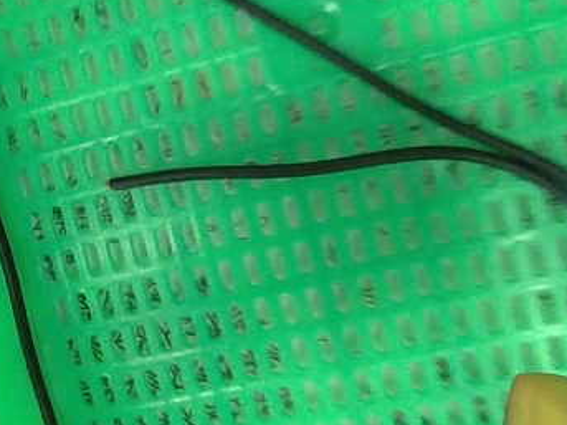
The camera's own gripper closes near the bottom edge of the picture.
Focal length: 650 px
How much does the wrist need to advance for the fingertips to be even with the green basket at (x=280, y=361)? 0.060 meters
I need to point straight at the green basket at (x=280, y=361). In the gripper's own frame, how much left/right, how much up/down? Right: 0.009 meters; down: 0.045 meters
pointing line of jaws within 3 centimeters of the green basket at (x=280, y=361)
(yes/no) No
